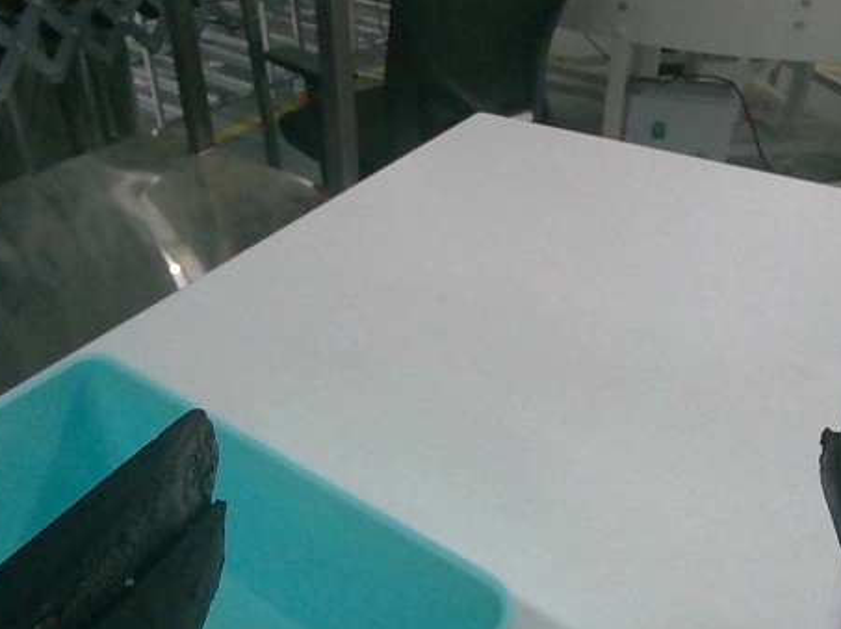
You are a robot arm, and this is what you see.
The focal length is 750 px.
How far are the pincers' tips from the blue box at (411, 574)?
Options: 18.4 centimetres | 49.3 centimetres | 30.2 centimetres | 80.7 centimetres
18.4 centimetres
